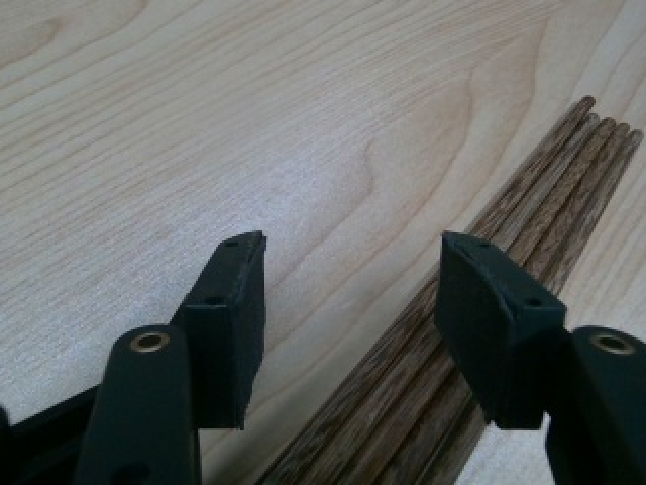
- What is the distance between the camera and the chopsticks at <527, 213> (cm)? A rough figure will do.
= 13
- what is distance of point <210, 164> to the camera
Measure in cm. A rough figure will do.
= 13
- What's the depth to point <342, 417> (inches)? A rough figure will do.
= 4
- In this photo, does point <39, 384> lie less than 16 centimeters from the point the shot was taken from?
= yes
